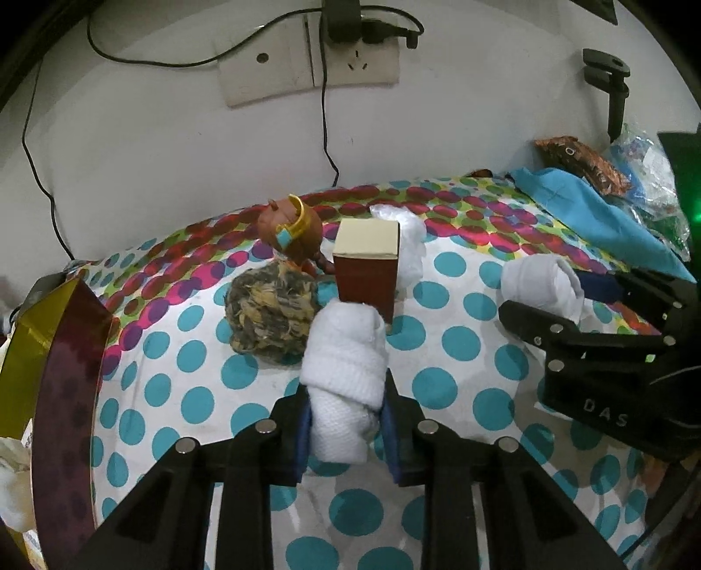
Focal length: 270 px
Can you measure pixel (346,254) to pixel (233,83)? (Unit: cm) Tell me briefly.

Around 21.7 centimetres.

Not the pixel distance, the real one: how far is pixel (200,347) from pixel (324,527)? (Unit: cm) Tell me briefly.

~13.3 centimetres

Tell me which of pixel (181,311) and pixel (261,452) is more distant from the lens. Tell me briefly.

The more distant is pixel (181,311).

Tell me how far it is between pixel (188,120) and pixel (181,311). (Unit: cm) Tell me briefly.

Best guess: 18.8 centimetres.

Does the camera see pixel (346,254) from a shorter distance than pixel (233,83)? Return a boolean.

True

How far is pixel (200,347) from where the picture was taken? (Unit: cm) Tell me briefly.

About 16.0 centimetres.

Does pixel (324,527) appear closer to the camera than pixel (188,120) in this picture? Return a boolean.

True

